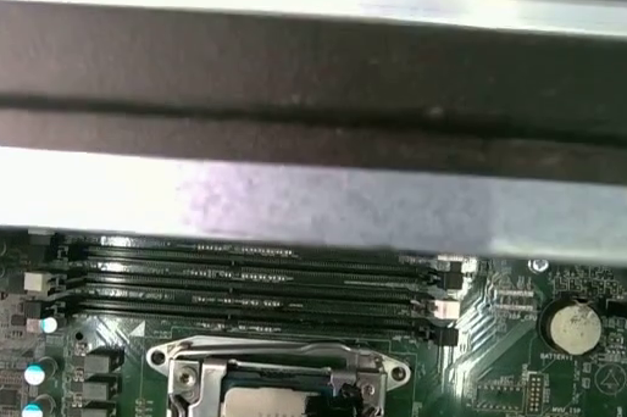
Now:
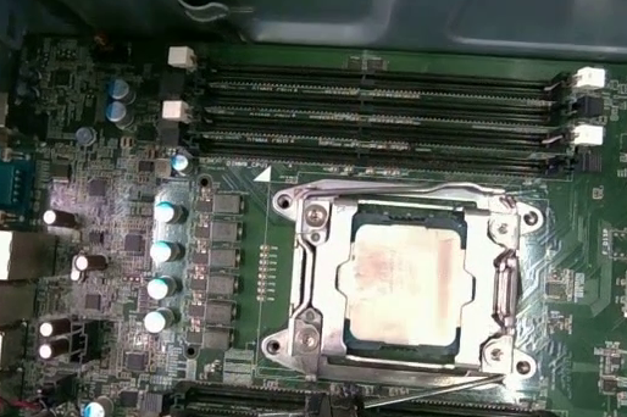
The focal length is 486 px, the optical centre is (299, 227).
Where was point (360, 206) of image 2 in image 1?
[230, 367]
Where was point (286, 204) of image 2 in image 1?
[159, 359]
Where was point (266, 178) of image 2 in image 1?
[140, 333]
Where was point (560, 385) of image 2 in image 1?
out of view
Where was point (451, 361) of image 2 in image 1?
out of view
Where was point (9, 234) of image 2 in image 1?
out of view
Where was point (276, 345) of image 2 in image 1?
out of view
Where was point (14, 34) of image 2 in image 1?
out of view
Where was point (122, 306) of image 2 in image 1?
out of view
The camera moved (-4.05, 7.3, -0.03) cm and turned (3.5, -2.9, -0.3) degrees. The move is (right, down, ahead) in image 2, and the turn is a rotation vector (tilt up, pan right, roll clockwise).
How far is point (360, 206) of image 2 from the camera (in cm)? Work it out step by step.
Match in image 1: (230, 367)
Lens distortion: small
Without the rotation = (230, 367) rotated by (-3.5, 2.9, 0.3) degrees = (253, 399)
Shift in y = 399 − 206 = 193 px
Pixels from centre = 399 − 227 = 172 px
Depth = (focal length × move down − pixels from centre × move ahead) / shift = (486 × 7.3 − 172 × (-0.03)) / 193 = (3547.8 − (-5.16)) / 193 = 3552.96 / 193 = 18.4 cm
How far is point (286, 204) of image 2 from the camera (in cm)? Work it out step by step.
Match in image 1: (159, 359)
Lens distortion: small
Without the rotation = (159, 359) rotated by (-3.5, 2.9, 0.3) degrees = (182, 389)
Shift in y = 389 − 204 = 185 px
Pixels from centre = 389 − 227 = 162 px
Depth = (focal length × move down − pixels from centre × move ahead) / shift = (486 × 7.3 − 162 × (-0.03)) / 185 = (3547.8 − (-4.86)) / 185 = 3552.66 / 185 = 19.2 cm
